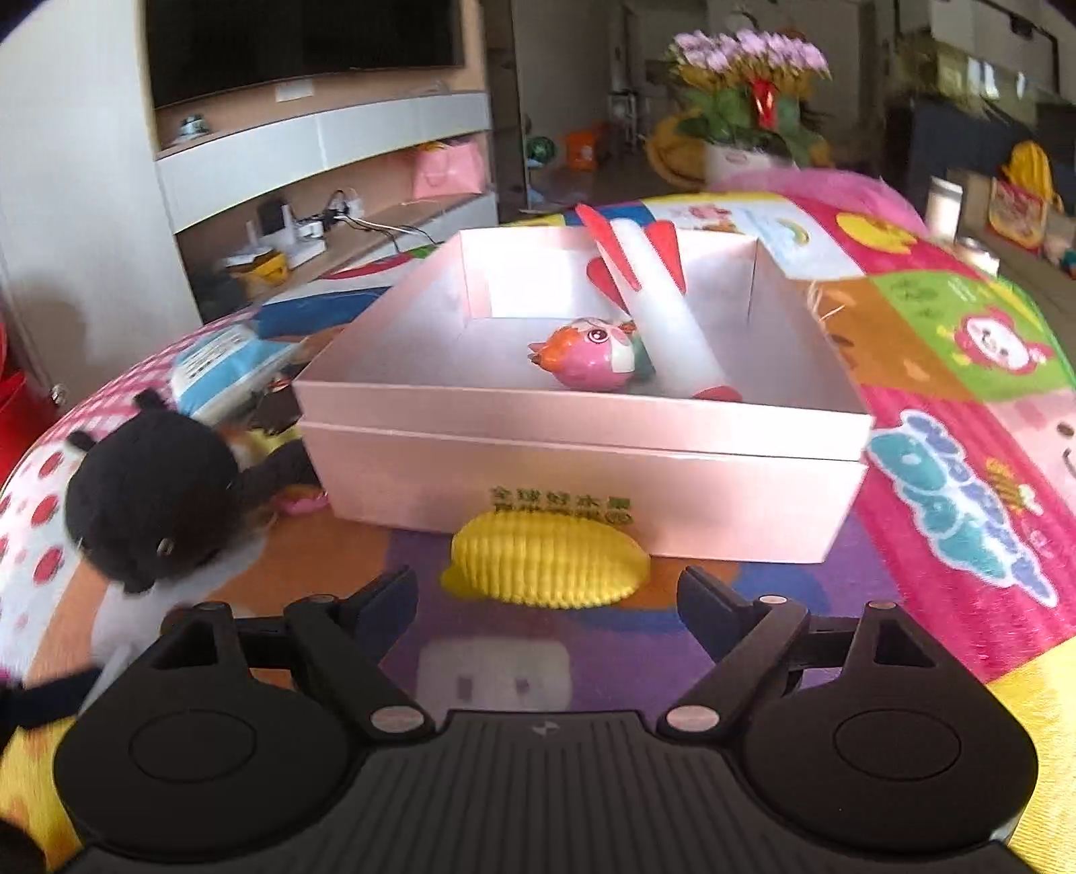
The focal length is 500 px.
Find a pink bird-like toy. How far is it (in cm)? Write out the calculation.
Pixel: (592, 357)
Edge pixels: (530, 353), (634, 356)
Size in pixels = sqrt((634 - 530)**2 + (356 - 353)**2) = 104 px
Actual size ~ 5.1 cm
Distance = focal length * actual size / size in pixels = 500 * 5.1 / 104 = 24.5 cm
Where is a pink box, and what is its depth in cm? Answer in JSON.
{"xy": [579, 464], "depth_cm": 15.7}
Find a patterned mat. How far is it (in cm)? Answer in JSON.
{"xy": [835, 586], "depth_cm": 16.0}
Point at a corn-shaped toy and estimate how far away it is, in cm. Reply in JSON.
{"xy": [549, 565], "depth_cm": 13.4}
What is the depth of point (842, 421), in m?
0.132
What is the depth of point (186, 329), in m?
0.941
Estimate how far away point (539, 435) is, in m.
0.153
